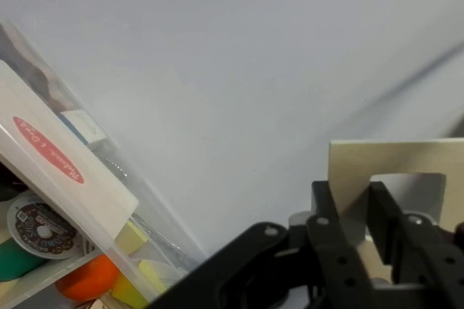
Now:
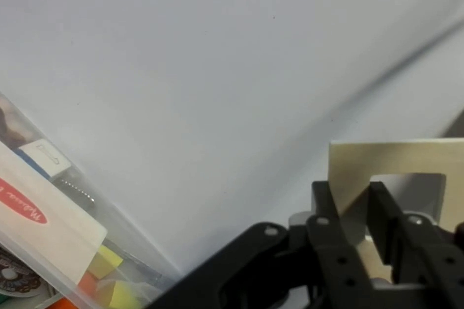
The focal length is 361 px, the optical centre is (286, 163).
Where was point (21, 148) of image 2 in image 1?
[62, 113]
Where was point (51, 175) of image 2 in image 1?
[89, 142]
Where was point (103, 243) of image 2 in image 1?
[133, 216]
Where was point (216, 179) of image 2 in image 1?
[247, 157]
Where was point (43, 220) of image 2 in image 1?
[81, 181]
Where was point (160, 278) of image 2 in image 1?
[185, 258]
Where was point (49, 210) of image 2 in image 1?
[87, 172]
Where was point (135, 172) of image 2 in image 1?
[167, 147]
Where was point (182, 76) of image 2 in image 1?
[220, 50]
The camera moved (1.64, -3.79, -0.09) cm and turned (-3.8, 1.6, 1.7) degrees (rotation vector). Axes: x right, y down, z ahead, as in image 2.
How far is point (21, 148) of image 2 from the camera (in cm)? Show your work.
In image 1: (62, 113)
Lens distortion: small
With the camera's turn undone = (62, 113) rotated by (3.8, -1.6, -1.7) degrees = (43, 94)
Parallax in y = 94 - 148 = -54 px
Pixels from centre = 94 - 163 = -69 px
Depth = (focal length × move down - pixels from centre × move ahead) / parallax = (361 × (-3.79) - (-69) × (-0.09)) / (-54) = (-1368.19 - 6.21) / (-54) = -1374.4 / (-54) = 25.5 cm
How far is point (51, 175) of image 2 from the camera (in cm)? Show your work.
In image 1: (89, 142)
Lens distortion: small
With the camera's turn undone = (89, 142) rotated by (3.8, -1.6, -1.7) degrees = (74, 123)
Parallax in y = 123 - 175 = -52 px
Pixels from centre = 123 - 163 = -40 px
Depth = (focal length × move down - pixels from centre × move ahead) / parallax = (361 × (-3.79) - (-40) × (-0.09)) / (-52) = (-1368.19 - 3.6) / (-52) = -1371.79 / (-52) = 26.4 cm
